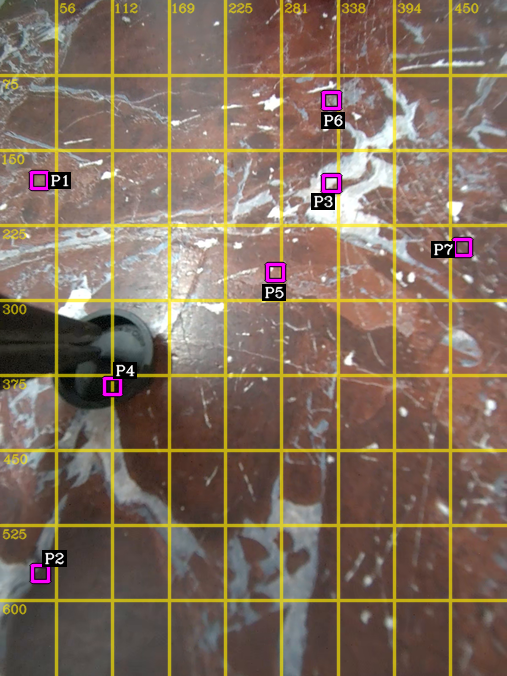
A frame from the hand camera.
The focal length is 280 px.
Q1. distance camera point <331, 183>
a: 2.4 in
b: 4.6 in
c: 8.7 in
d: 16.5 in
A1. b

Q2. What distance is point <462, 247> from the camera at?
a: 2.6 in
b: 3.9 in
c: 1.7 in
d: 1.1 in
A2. b

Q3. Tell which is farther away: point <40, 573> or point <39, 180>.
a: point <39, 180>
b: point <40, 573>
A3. a

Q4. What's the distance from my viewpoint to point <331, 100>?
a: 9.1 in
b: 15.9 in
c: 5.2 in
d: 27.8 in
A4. c

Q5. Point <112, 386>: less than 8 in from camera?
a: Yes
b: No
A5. a

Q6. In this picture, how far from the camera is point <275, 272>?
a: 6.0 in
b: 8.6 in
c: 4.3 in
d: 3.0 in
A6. c

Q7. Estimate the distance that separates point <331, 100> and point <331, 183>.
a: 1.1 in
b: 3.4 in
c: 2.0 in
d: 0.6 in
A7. c

